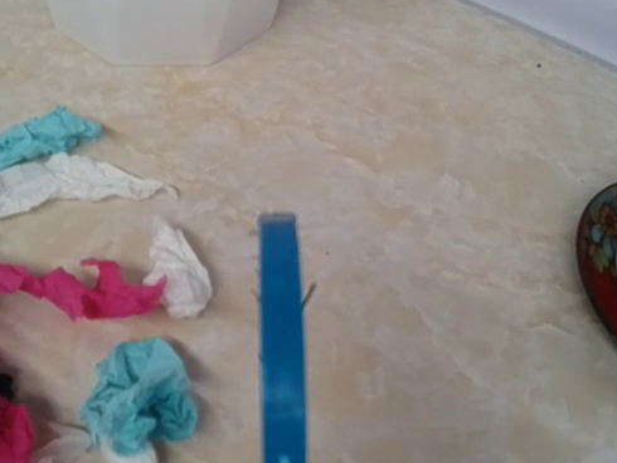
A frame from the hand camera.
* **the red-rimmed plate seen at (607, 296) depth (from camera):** 0.331 metres.
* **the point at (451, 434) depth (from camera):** 0.283 metres.
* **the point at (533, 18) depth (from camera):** 0.519 metres.
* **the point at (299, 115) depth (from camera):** 0.393 metres.
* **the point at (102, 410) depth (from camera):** 0.243 metres.
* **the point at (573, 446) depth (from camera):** 0.288 metres.
